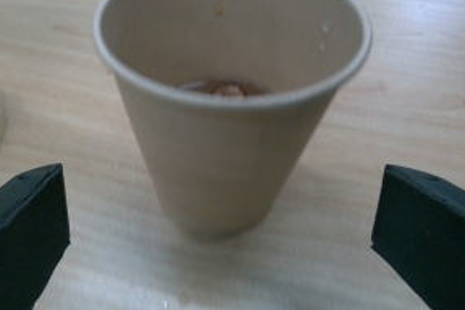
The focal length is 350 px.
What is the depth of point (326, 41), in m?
0.118
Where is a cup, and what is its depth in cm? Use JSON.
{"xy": [246, 26], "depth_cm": 13.8}
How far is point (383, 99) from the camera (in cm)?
19.2
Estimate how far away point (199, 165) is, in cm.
10.2
